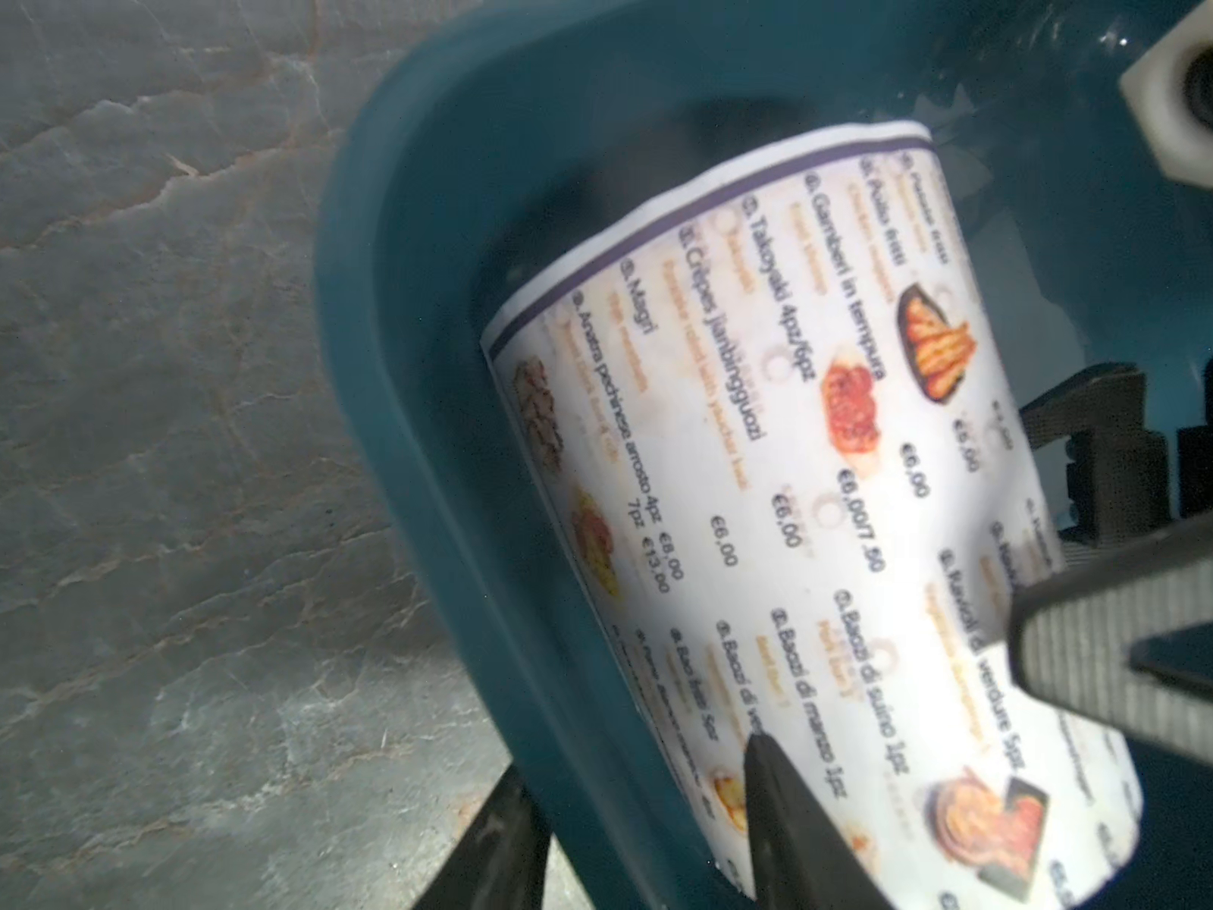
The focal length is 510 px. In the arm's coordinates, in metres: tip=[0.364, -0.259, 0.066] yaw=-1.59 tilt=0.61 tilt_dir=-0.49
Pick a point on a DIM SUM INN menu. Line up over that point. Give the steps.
DIM SUM INN menu: pixel (745, 365)
Where the gripper would land: (626, 716)
Gap right in the picture ≈ 0.017 m
Gap up in the picture ≈ 0.067 m
Picture right, in the arm's axes = (cos(yaw), sin(yaw)) = (cos(-1.59), sin(-1.59)) = (-0.019, -1.000)
Picture up, in the arm's axes = (-sin(yaw), cos(yaw)) = (1.000, -0.019)
Move = gap right · picture right + gap up · picture up = 0.017 · (-0.019, -1.000) + 0.067 · (1.000, -0.019) = (0.067, -0.018) m
New position = tip + move = (0.364, -0.259) + (0.067, -0.018) = (0.431, -0.277) m
Length of the move = √(0.067² + (-0.018)²) = 0.069 m
Lined up before moving (within 0.02 m)? 0.069 ≥ 0.02, so no
